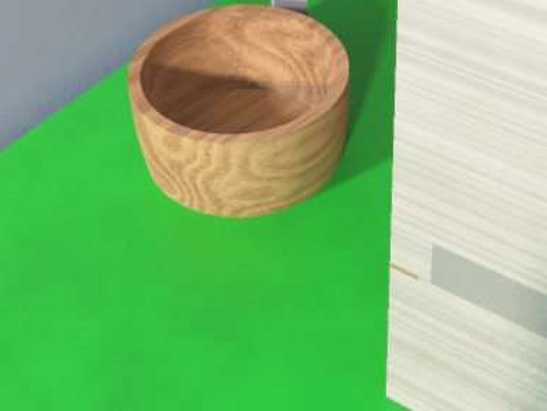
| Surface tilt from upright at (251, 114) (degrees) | 90 deg |
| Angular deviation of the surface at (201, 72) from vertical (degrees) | 5 deg |
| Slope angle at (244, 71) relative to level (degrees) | 83 deg |
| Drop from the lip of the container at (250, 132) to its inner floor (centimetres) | 3.6 centimetres |
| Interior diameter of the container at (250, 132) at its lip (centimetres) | 7.1 centimetres |
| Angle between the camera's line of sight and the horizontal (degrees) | 45 deg |
